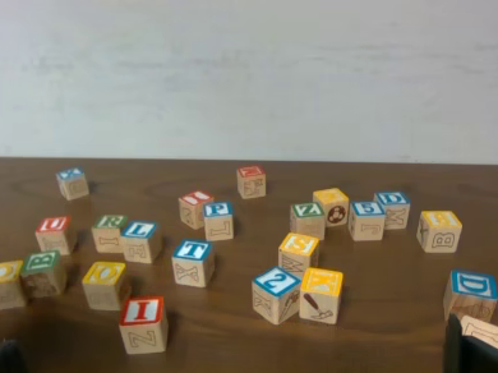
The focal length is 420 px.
Q: Which way sideways should the wooden cube seen at [144, 325] move so that it sits halfway across the photo horizontally?
A: Right.
Q: What camera-frame translation would place the J-marked block seen at [471, 294] exactly where the wooden cube seen at [144, 325] is (left/right, up/down, forward/back)? (Unit: cm) A rough figure will do.
A: Left: 25 cm, down: 2 cm, back: 2 cm.
Q: Would the wooden cube seen at [144, 325] be too wide to fit between fingers spread 2.4 cm apart?
A: Yes.
